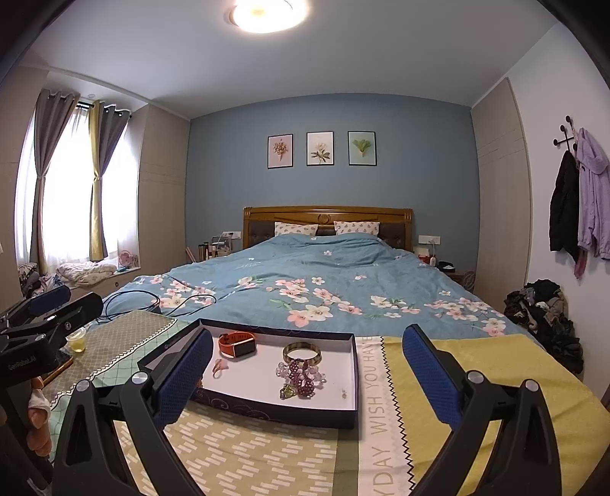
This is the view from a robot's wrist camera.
Question: Distance of the surface at (155, 182) from the lens? In m, please. A rough figure will do.
Answer: Around 2.2 m.

Question: For my depth test, please say which of the surface at (337, 135) and the surface at (153, 327) is the farther object.
Answer: My answer is the surface at (337, 135).

Question: dist the surface at (155, 182) to the surface at (343, 294)? In m, please. A rough figure will do.
Answer: approx 2.5 m

Question: Which is further off, the surface at (229, 223) or the surface at (343, 294)?
Answer: It's the surface at (229, 223).

Question: What's the depth of the surface at (208, 176) in this frame? In m, please. A rough figure will do.
Answer: Around 2.6 m.

Question: Quick sanity check: the surface at (329, 86) more than 0.93 m out from the camera?
Answer: Yes

Question: Between the surface at (208, 176) and the surface at (229, 223), what's the distance? In m, please. A rough figure will do.
Answer: ~0.7 m

